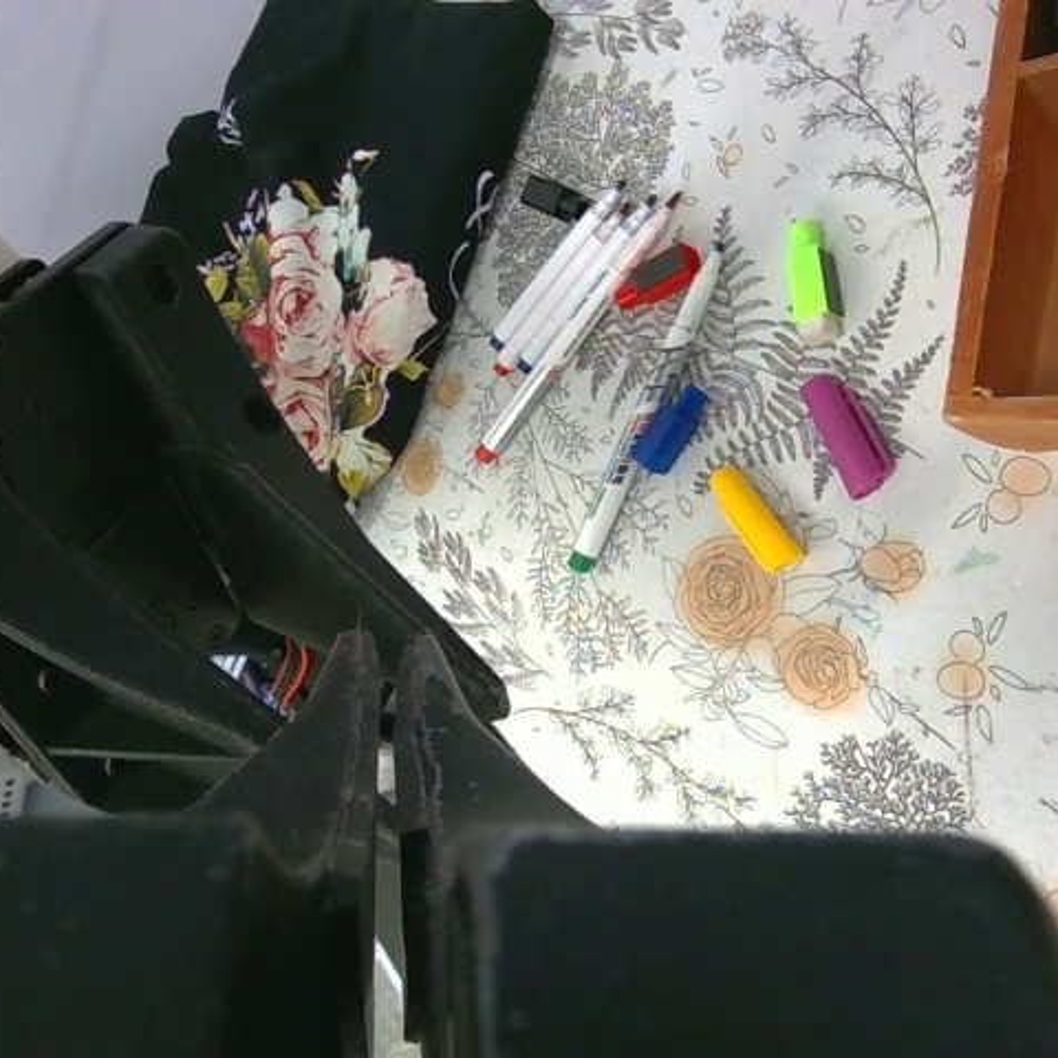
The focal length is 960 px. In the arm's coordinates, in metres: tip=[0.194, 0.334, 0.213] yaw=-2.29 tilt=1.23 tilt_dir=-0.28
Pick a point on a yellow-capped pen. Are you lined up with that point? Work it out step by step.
Yellow-capped pen: at (763, 534)
Where the gripper would land if it went straight down: (937, 661)
Gap right in the image: about -0.048 m
Gap up in the image: about 0.042 m
Image right, in the arm's axes = (cos(yaw), sin(yaw)) = (cos(-2.29), sin(-2.29)) = (-0.659, -0.752)
Image up, in the arm's axes = (-sin(yaw), cos(yaw)) = (0.752, -0.659)
Move = gap right * image right + gap up * image up = -0.048 * (-0.659, -0.752) + 0.042 * (0.752, -0.659) = (0.063, 0.008) m
New position = tip + move = (0.194, 0.334) + (0.063, 0.008) = (0.257, 0.342) m
Length of the move = sqrt(0.063^2 + 0.008^2) = 0.064 m
Lined up (within 0.02 m)? 0.064 >= 0.02, so no
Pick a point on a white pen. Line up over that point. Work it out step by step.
White pen: at (607, 203)
Where the gripper would land if it went straight down: (937, 661)
Gap right in the image: about -0.108 m
Gap up in the image: about 0.183 m
Image right, in the arm's axes = (cos(yaw), sin(yaw)) = (cos(-2.29), sin(-2.29)) = (-0.659, -0.752)
Image up, in the arm's axes = (-sin(yaw), cos(yaw)) = (0.752, -0.659)
Move = gap right * image right + gap up * image up = -0.108 * (-0.659, -0.752) + 0.183 * (0.752, -0.659) = (0.209, -0.039) m
New position = tip + move = (0.194, 0.334) + (0.209, -0.039) = (0.403, 0.295) m
Length of the move = sqrt(0.209^2 + (-0.039)^2) = 0.213 m
Lined up to begin with (within 0.02 m)? 0.213 >= 0.02, so no
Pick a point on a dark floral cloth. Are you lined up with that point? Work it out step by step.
Dark floral cloth: at (322, 188)
Where the gripper would land if it went straight down: (937, 661)
Gap right in the image: about -0.262 m
Gap up in the image: about 0.241 m
Image right, in the arm's axes = (cos(yaw), sin(yaw)) = (cos(-2.29), sin(-2.29)) = (-0.659, -0.752)
Image up, in the arm's axes = (-sin(yaw), cos(yaw)) = (0.752, -0.659)
Move = gap right * image right + gap up * image up = -0.262 * (-0.659, -0.752) + 0.241 * (0.752, -0.659) = (0.354, 0.038) m
New position = tip + move = (0.194, 0.334) + (0.354, 0.038) = (0.548, 0.372) m
Length of the move = sqrt(0.354^2 + 0.038^2) = 0.356 m
Lined up (within 0.02 m)? 0.356 >= 0.02, so no
